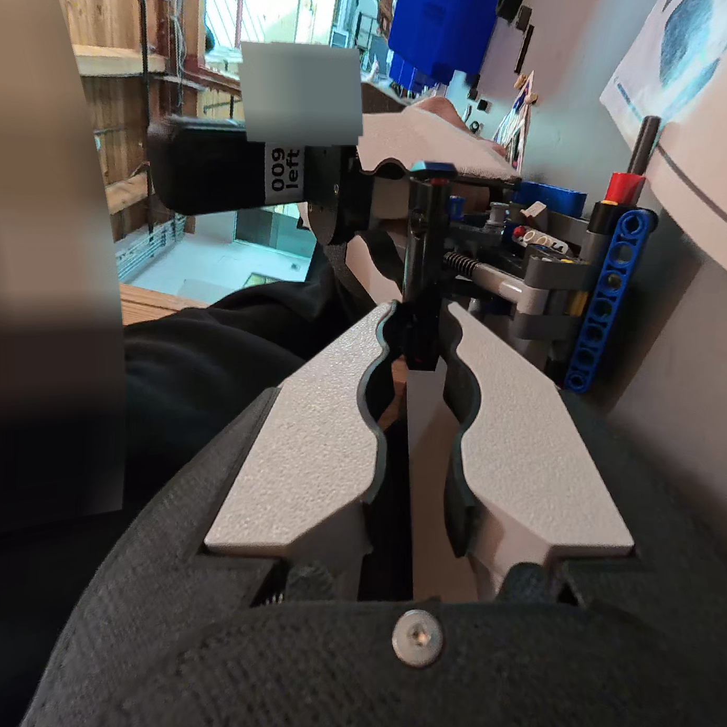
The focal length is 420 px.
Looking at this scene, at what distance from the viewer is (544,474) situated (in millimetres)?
72

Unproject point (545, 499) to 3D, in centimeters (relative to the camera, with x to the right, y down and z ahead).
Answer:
(3.0, 2.2, 6.8)

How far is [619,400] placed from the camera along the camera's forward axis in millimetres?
121

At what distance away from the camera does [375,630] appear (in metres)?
0.052

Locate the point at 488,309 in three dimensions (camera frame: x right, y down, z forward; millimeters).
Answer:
(44, -19, 142)

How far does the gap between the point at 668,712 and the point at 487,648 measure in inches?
0.74

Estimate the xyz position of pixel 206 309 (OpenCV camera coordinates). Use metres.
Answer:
(-0.173, -0.063, 0.503)

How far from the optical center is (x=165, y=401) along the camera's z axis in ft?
1.219

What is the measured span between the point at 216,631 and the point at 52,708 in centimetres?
1.8

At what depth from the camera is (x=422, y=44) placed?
1.411 feet

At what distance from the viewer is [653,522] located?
63 mm

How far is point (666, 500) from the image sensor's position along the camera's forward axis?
0.065 meters

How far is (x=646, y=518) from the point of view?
6.3cm

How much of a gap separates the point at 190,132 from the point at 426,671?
9.07 inches

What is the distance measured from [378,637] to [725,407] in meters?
0.090

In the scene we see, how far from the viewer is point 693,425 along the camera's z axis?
0.308 ft

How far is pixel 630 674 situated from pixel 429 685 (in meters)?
0.022
